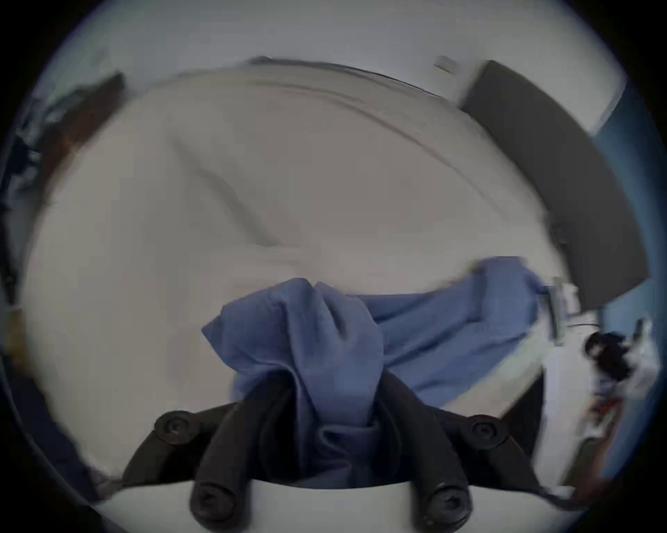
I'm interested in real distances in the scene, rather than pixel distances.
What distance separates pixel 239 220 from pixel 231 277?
7.2cm

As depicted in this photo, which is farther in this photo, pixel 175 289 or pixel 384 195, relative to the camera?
pixel 384 195

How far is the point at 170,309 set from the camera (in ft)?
0.537

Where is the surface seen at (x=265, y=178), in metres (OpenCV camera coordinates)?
(-0.095, -0.124, 0.248)

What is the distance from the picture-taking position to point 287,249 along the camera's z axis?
20.8cm

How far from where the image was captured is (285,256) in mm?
204

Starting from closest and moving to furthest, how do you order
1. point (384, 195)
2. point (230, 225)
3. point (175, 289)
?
point (175, 289) → point (230, 225) → point (384, 195)

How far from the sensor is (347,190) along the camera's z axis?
0.837 ft

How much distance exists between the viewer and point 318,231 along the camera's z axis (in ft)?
0.728

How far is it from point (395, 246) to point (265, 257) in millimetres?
148

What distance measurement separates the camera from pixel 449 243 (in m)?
0.241

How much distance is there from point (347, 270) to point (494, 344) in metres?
0.181

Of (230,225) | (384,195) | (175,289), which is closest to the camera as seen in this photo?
(175,289)

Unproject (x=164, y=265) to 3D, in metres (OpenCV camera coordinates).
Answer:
(-0.203, -0.002, 0.180)

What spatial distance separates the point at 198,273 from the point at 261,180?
0.491ft

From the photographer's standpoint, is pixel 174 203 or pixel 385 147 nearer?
pixel 174 203

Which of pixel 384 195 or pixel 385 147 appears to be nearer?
pixel 384 195

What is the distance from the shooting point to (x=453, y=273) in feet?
0.723

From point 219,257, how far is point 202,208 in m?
0.084

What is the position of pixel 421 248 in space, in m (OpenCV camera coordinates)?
(0.108, -0.023, 0.230)

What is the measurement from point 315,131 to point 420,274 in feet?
1.025

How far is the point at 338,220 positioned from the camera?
23.1cm

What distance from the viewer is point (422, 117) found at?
1.451ft
